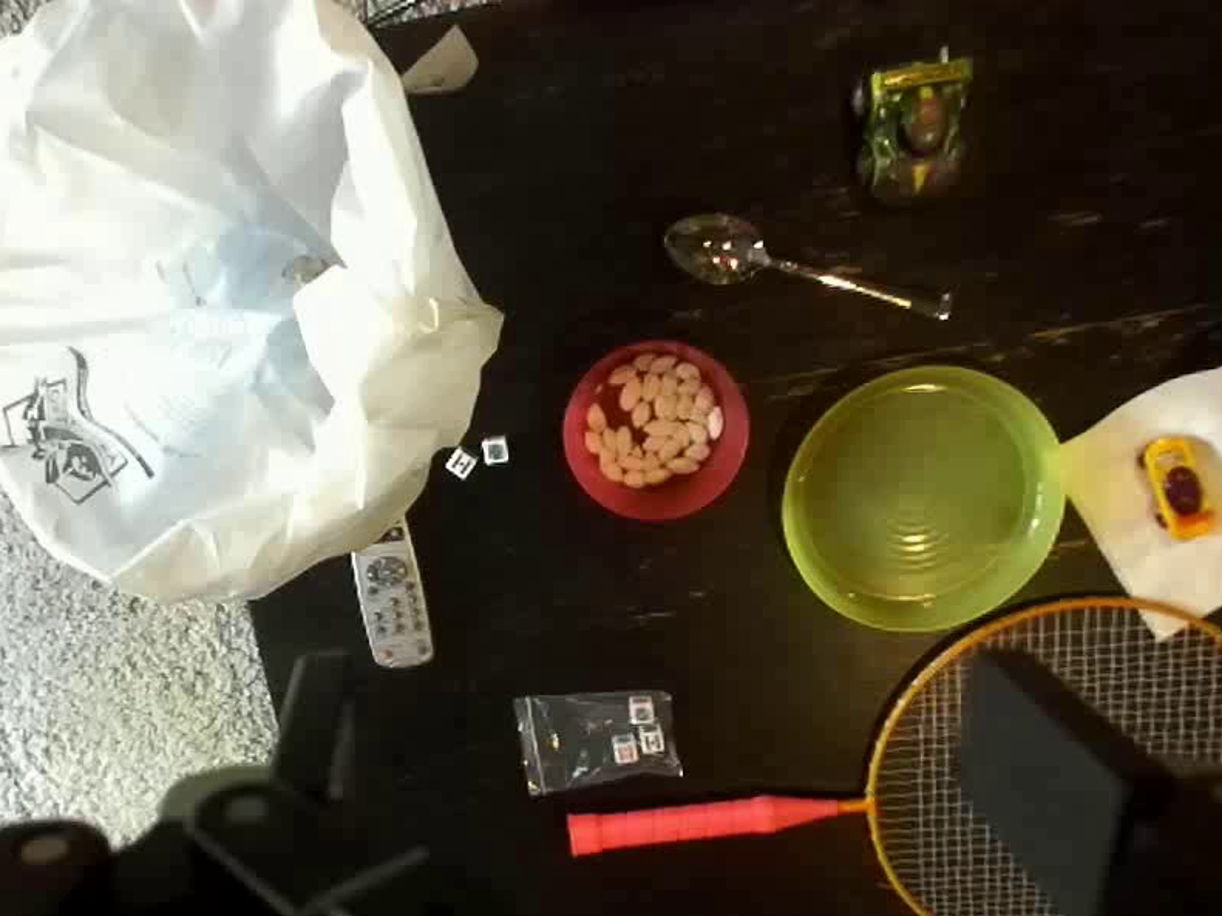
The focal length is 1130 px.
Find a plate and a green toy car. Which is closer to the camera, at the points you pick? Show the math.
Plate: at (919, 498), depth ~ 78.6 cm
Green toy car: at (915, 136), depth ~ 70.5 cm
Comparison: 70.5 < 78.6
Closer: green toy car
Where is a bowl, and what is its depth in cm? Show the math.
Location: (668, 501)
Edges: (563, 430), (748, 430)
Apparent span = 748 - 563 = 185 px
Real span ~ 12.7 cm
Distance = focal length * real span / apparent span = 1130 * 12.7 / 185 = 77.6 cm
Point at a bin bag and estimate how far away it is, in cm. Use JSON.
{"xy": [150, 153], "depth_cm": 51.7}
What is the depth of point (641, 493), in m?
0.803
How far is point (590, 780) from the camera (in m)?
0.876
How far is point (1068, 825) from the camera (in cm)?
13.3
